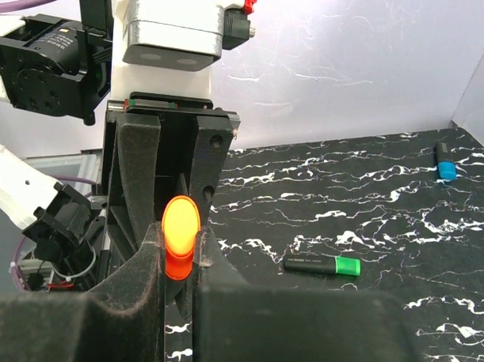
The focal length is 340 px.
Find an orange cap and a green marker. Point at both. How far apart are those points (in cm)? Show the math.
Orange cap: at (181, 213), depth ≈ 13.2 cm
Green marker: at (299, 262), depth ≈ 50.6 cm
Gap in the image plane ≈ 17.7 cm
Depth gap = 50.6 - 13.2 = 37.4 cm
Distance = √(gap in the image plane² + depth gap²) = √(17.7² + 37.4²) = 41.4 cm
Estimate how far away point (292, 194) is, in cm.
60.6
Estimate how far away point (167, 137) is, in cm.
19.2
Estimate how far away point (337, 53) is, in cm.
64.0
